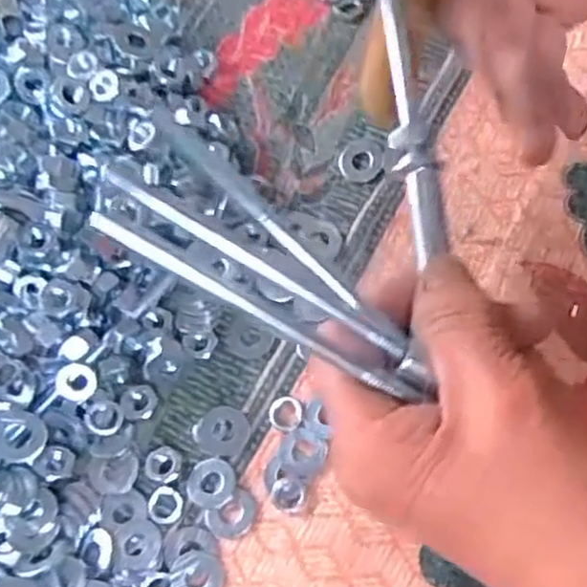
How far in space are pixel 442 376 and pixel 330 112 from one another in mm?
167

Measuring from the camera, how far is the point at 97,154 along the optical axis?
0.301m

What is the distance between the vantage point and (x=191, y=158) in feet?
0.999

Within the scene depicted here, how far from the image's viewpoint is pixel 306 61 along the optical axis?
0.329m

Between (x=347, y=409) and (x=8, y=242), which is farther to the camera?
(x=8, y=242)

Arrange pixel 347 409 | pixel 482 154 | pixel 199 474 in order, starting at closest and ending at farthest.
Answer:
pixel 347 409, pixel 199 474, pixel 482 154

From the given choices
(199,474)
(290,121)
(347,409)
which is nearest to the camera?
(347,409)

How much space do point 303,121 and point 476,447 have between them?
192 mm

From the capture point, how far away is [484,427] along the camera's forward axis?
0.168 metres

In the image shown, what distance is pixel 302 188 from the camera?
0.306 metres

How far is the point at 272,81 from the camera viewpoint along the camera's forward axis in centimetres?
33.0

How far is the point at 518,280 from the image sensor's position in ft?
0.845

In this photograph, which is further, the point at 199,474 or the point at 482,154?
the point at 482,154

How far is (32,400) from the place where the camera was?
27.3 centimetres

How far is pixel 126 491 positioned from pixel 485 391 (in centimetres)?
15.2

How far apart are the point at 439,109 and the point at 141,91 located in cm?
12.5

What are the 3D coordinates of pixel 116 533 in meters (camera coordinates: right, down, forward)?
(-0.065, 0.090, 0.255)

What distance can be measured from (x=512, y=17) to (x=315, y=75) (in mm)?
104

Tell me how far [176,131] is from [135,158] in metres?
0.022

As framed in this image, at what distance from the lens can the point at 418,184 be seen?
0.703 feet

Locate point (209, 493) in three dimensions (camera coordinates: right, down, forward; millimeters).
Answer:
(-31, 75, 253)

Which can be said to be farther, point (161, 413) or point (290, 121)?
point (290, 121)

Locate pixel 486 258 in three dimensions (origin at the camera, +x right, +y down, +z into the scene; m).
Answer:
(0.076, -0.013, 0.264)
